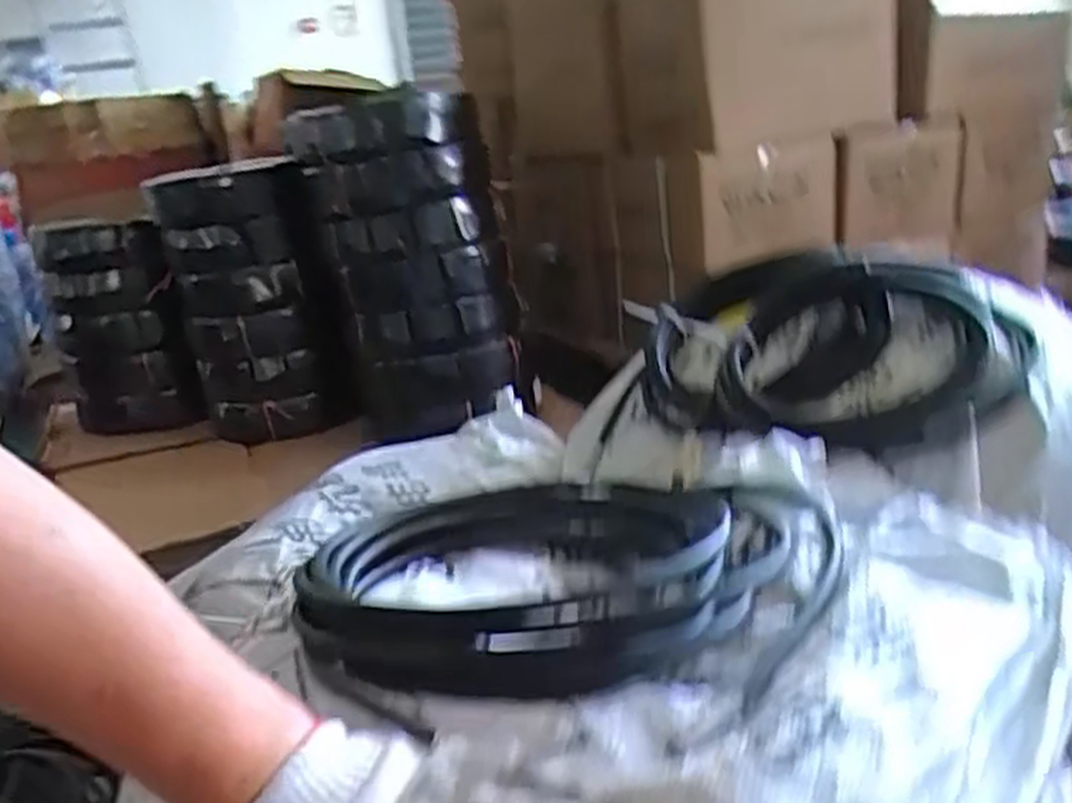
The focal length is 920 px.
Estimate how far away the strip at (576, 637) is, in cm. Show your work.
Edge pixels: (294, 620), (838, 586)
Real size ≈ 35.7 cm
Size in the image = √((838 - 294)² + (620 - 586)²) = 545 px
Depth = focal length × real size / size in the image = 920 × 35.7 / 545 = 60.3 cm
